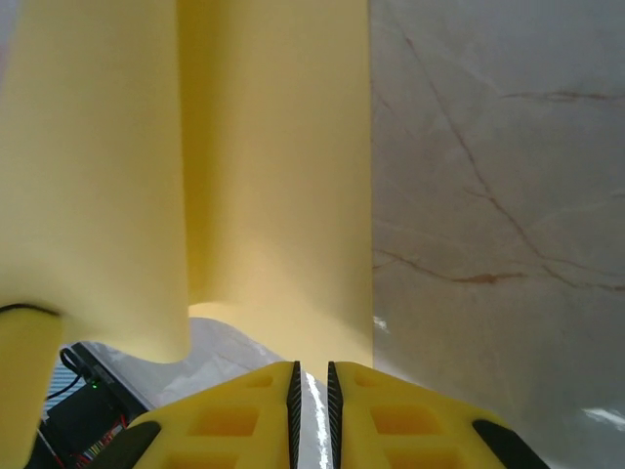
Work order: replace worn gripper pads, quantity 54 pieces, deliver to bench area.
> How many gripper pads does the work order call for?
54 pieces
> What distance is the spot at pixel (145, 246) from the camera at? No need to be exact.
about 10 cm
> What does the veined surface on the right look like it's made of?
It looks like marble or a glossy marble-patterned material.
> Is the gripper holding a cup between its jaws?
No, it isn't
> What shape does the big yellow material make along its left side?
A curved, rolled fold
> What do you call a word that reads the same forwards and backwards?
A word that reads the same in both directions is called a palindrome.
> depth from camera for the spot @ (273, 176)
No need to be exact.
about 9 cm
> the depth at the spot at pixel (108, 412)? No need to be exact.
about 43 cm
